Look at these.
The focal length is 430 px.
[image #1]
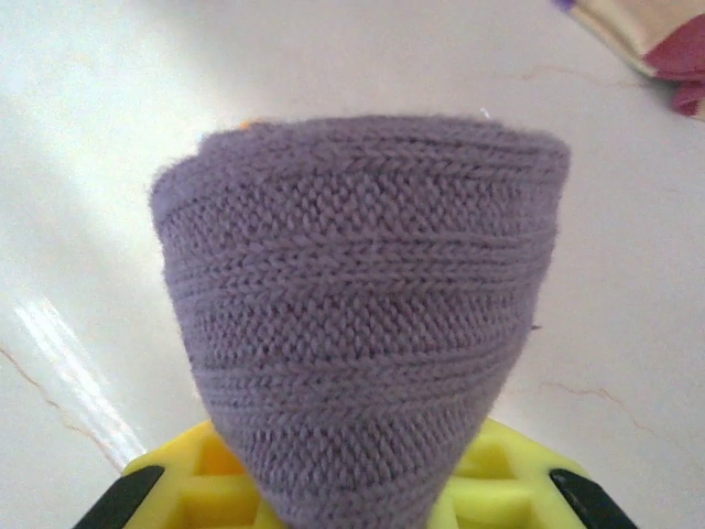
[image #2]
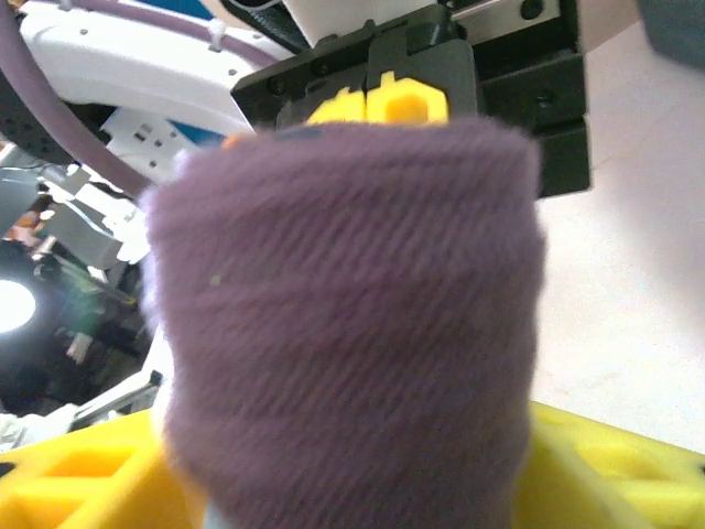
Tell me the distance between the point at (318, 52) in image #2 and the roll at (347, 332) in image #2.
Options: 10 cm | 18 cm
10 cm

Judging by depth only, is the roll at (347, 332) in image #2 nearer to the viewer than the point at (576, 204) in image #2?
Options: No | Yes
Yes

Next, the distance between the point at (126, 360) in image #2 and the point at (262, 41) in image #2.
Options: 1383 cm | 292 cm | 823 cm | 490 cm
292 cm

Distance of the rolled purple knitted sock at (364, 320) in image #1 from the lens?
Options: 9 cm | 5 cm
5 cm

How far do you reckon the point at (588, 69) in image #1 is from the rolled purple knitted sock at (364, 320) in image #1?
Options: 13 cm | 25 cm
25 cm

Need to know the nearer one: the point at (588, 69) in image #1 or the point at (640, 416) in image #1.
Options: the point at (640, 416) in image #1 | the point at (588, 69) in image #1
the point at (640, 416) in image #1

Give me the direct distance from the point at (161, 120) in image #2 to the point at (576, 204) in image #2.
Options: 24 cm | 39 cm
39 cm

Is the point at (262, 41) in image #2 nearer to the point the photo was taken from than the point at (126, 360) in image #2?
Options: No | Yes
Yes

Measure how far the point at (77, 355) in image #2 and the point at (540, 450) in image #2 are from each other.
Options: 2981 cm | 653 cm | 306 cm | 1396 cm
306 cm

